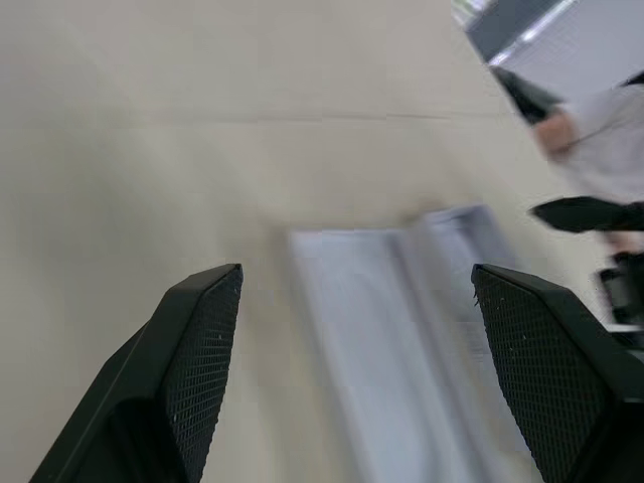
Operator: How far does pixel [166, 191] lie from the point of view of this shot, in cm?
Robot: ~20.9 cm
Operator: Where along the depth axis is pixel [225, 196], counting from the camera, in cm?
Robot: ~22.7 cm
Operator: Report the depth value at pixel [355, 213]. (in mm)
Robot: ~276 mm
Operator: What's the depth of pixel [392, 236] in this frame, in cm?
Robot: ~28.4 cm
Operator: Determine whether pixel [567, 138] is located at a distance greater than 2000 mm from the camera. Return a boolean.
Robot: False
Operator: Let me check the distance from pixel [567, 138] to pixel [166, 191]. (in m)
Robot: ~1.019 m
